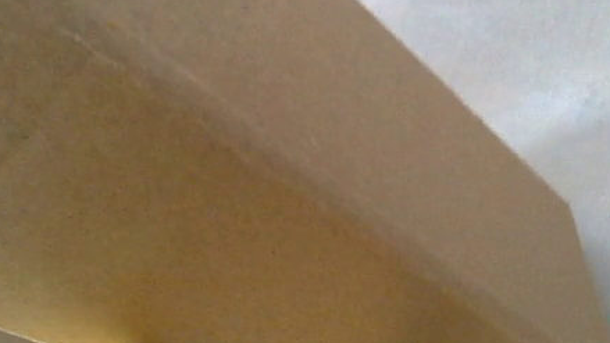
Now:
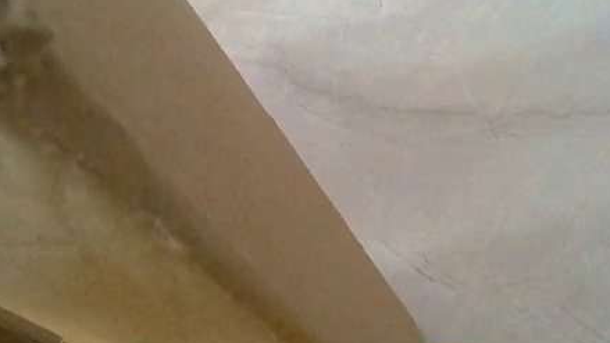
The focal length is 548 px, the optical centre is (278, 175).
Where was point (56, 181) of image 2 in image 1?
moved
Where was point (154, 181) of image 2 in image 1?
moved
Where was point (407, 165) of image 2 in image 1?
[552, 14]
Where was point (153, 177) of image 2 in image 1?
moved
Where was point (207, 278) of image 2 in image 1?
moved
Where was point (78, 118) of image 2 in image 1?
moved
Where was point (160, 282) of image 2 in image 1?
moved
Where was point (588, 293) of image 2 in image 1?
out of view
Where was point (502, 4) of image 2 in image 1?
out of view
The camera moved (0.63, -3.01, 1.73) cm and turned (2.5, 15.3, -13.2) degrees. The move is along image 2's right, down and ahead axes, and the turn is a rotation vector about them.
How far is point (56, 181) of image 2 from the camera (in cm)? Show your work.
In image 1: it moved, so can't triangulate
Depth: about 5.5 cm
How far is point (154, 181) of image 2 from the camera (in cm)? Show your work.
In image 1: it moved, so can't triangulate
Depth: about 6.0 cm
